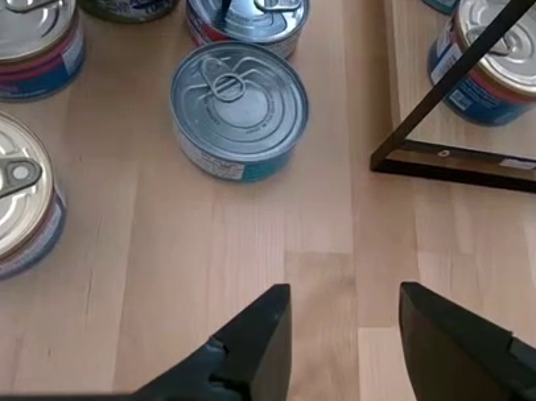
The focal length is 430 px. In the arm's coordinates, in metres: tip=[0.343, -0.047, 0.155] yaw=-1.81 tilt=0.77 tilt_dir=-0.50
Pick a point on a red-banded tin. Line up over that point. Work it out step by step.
Red-banded tin: pixel (5, 37)
Spot straight below the gripper: (257, 358)
Error right in the image ≈ -0.151 m
Error up in the image ≈ 0.158 m
Image right, in the arm's axes = (cos(yaw), sin(yaw)) = (cos(-1.81), sin(-1.81)) = (-0.237, -0.972)
Image up, in the arm's axes = (-sin(yaw), cos(yaw)) = (0.972, -0.237)
Move = error right × image right + error up × image up = -0.151 × (-0.237, -0.972) + 0.158 × (0.972, -0.237) = (0.189, 0.109) m
Target = tip + move = (0.343, -0.047) + (0.189, 0.109) = (0.532, 0.062) m
Distance to move = √(0.189² + 0.109²) = 0.218 m
Lined up to begin with (within 0.02 m)? 0.218 ≥ 0.02, so no
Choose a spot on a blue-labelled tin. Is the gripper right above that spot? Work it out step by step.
Blue-labelled tin: pixel (524, 70)
Spot straight below the gripper: (257, 358)
Error right in the image ≈ 0.143 m
Error up in the image ≈ 0.164 m
Image right, in the arm's axes = (cos(yaw), sin(yaw)) = (cos(-1.81), sin(-1.81)) = (-0.237, -0.972)
Image up, in the arm's axes = (-sin(yaw), cos(yaw)) = (0.972, -0.237)
Move = error right × image right + error up × image up = 0.143 × (-0.237, -0.972) + 0.164 × (0.972, -0.237) = (0.126, -0.178) m
Target = tip + move = (0.343, -0.047) + (0.126, -0.178) = (0.469, -0.225) m
Distance to move = √(0.126² + (-0.178)²) = 0.218 m
Lined up (within 0.02 m)? 0.218 ≥ 0.02, so no
